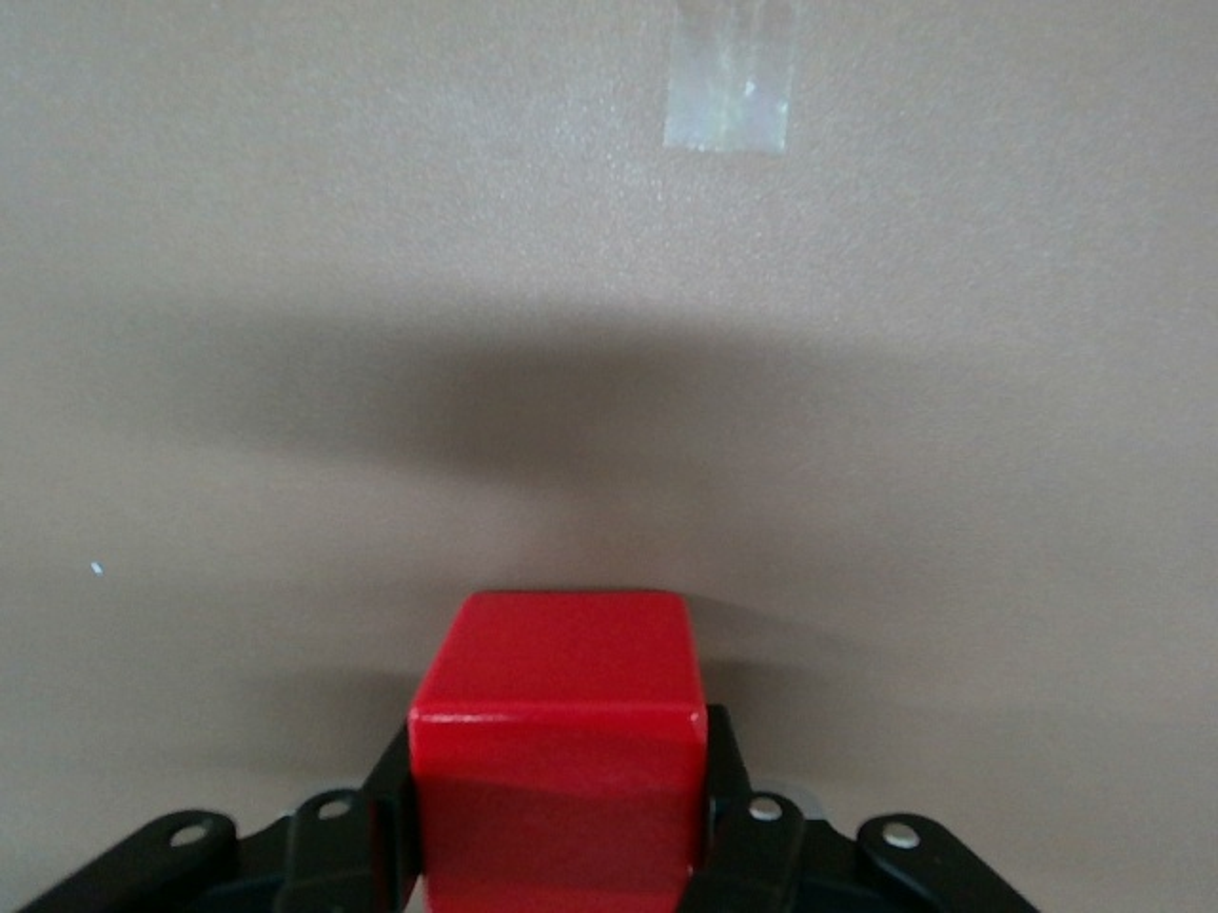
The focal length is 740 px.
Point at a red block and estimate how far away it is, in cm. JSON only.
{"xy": [560, 708], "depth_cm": 12.4}
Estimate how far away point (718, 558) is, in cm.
16.4
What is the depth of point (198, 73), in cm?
14.0
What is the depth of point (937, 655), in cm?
17.0
